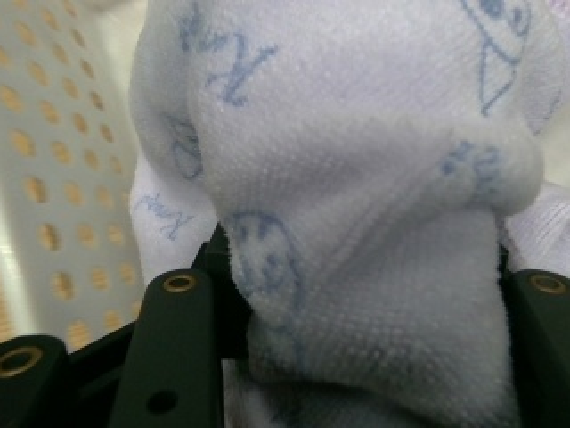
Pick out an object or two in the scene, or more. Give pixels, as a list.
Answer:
- towel (367, 179)

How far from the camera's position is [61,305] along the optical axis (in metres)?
0.113

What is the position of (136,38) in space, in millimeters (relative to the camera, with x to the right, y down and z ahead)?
(-71, -85, 188)

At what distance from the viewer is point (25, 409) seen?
0.052 m

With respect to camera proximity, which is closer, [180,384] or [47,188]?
[180,384]

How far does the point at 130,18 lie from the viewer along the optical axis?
0.189 metres

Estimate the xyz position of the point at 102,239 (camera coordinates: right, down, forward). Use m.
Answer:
(-0.065, 0.009, 0.140)

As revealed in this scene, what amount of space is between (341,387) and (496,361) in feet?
0.084

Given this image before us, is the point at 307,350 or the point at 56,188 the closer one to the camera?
the point at 307,350

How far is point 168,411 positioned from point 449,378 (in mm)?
42

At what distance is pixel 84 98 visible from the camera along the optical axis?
0.160 metres

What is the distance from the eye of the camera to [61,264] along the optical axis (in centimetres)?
11.8

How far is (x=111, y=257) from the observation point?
14.1 cm

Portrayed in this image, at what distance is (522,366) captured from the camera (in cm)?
6.4

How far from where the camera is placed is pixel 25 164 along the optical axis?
0.388 feet

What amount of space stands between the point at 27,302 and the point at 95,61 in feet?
0.396

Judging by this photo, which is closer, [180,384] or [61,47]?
[180,384]

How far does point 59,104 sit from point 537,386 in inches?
6.40
